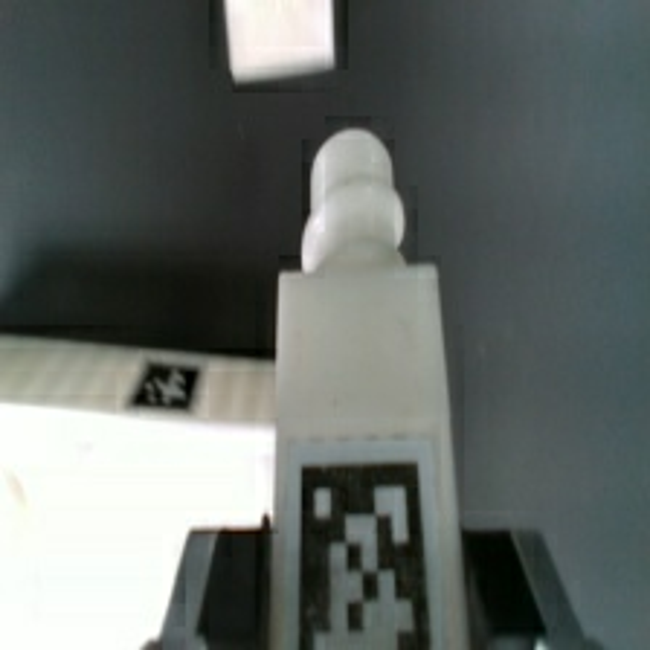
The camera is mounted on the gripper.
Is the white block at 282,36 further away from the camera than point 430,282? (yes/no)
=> yes
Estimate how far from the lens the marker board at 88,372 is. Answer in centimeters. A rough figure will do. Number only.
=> 17
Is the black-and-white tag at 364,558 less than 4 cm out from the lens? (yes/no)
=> no
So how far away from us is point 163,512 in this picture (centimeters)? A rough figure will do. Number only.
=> 20
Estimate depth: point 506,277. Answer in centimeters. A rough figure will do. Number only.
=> 18
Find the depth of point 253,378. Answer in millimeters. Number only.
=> 174
